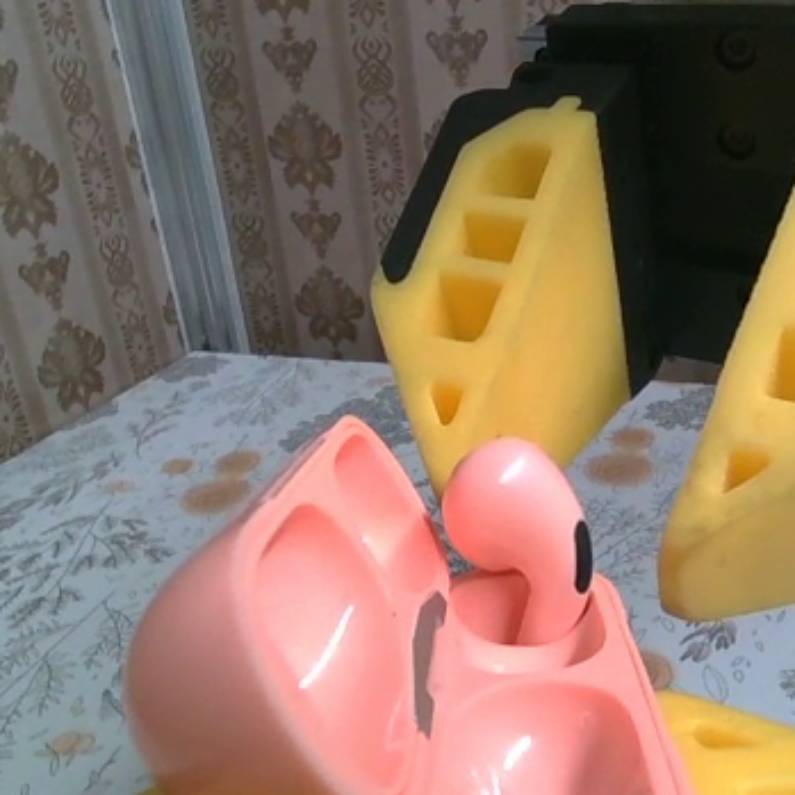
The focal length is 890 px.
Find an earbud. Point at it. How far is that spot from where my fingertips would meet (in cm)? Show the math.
Where the fingertips would meet: pixel (546, 731), depth ≈ 9.4 cm
Earbud: pixel (509, 506), depth ≈ 9.6 cm
Ahead = object depth - fingertip depth = 9.6 - 9.4 = 0.2 cm
Right of the fingertips ≈ -0.4 cm
Down from the fingertips ≈ -2.4 cm
Straight-line distance = sqrt(ahead^2 + right^2 + down^2) = sqrt(0.2^2 + (-0.4)^2 + (-2.4)^2) = 2.4 cm
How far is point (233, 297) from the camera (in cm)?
79.9
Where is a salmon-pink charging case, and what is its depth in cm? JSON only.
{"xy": [331, 695], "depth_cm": 6.7}
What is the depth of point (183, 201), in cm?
75.7
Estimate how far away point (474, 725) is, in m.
0.08
